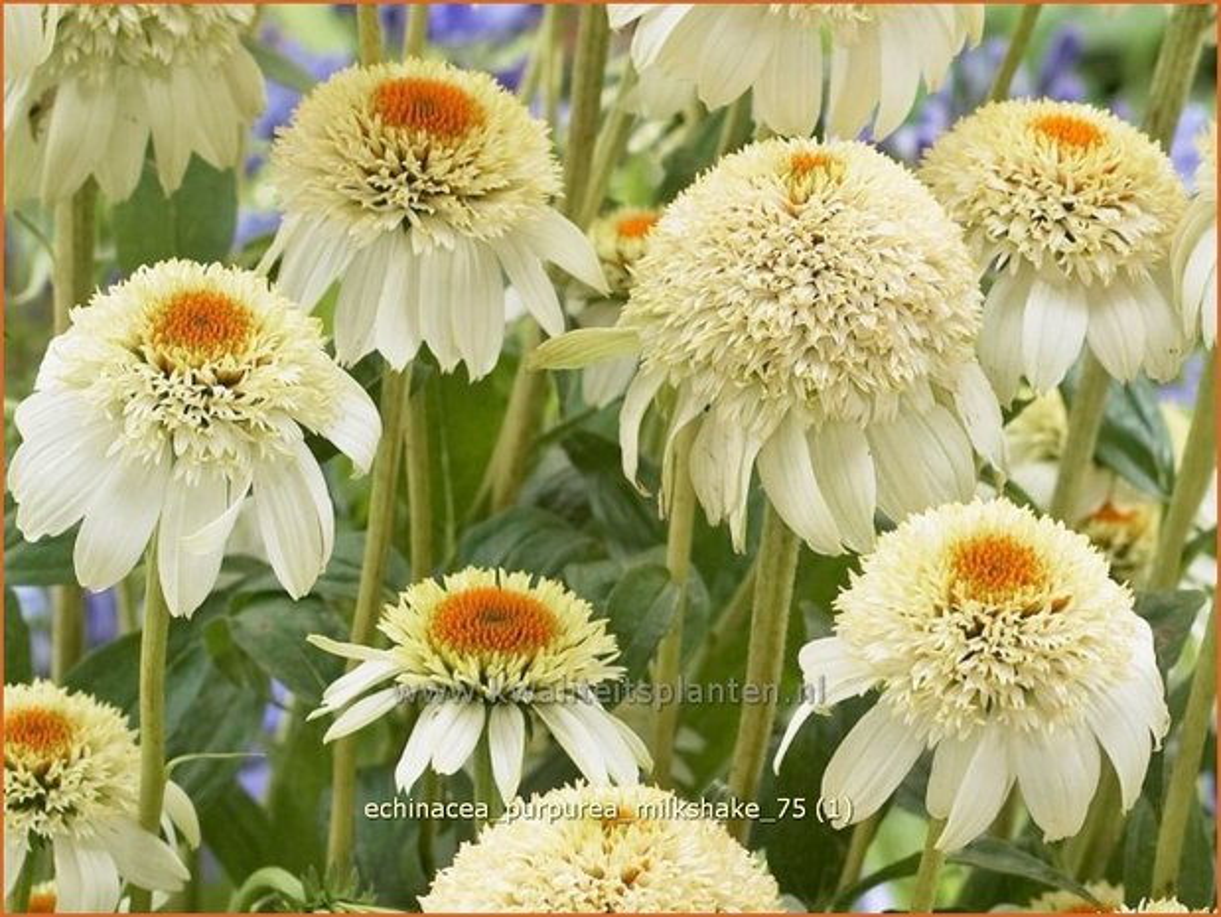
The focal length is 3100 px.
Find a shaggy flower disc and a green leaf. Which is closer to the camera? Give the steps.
Shaggy flower disc: at (807, 342), depth ≈ 63.5 cm
Green leaf: at (176, 217), depth ≈ 80.9 cm
Depths: 63.5 < 80.9
Closer: shaggy flower disc
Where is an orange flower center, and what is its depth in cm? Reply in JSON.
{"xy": [494, 622], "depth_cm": 65.4}
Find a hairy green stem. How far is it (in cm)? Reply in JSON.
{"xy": [367, 606], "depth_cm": 69.8}
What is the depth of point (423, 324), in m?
0.678
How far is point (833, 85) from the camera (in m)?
0.678
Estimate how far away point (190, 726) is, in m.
0.774
